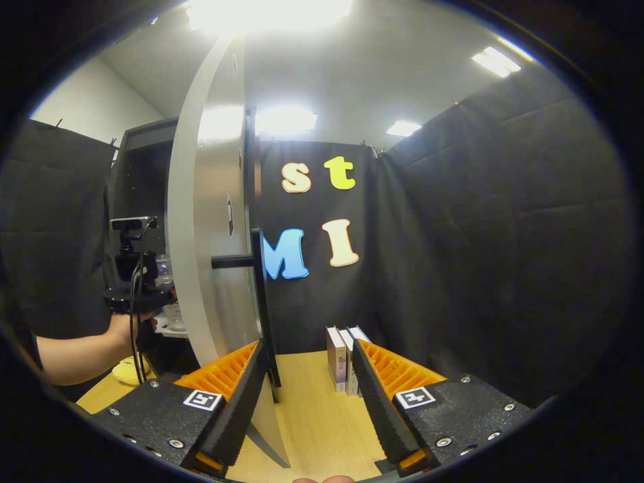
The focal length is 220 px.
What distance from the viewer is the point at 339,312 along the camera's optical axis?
1040 mm

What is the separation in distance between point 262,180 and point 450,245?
3.498 ft

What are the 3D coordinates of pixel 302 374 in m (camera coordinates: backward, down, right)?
(-0.637, 0.550, -0.063)

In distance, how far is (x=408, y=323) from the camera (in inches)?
35.98

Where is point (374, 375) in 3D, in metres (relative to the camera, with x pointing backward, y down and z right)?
(-0.085, 0.076, 0.028)

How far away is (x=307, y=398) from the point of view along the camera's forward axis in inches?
19.65

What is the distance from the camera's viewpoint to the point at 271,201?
115.2cm

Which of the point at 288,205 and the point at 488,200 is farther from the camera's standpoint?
the point at 288,205

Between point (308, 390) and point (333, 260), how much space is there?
0.729m

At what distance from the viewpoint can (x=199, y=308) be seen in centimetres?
9.5

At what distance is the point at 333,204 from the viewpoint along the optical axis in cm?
122.5

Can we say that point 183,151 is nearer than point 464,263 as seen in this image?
Yes

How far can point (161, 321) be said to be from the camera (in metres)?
0.405

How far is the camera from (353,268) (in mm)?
1121

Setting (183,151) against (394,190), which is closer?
(183,151)

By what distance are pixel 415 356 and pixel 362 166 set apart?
131.8cm

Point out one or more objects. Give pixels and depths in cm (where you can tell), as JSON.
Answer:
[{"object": "wooden table", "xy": [314, 429]}, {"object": "pale cabinet door", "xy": [210, 234], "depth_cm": 12.7}]

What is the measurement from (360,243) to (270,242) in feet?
1.599
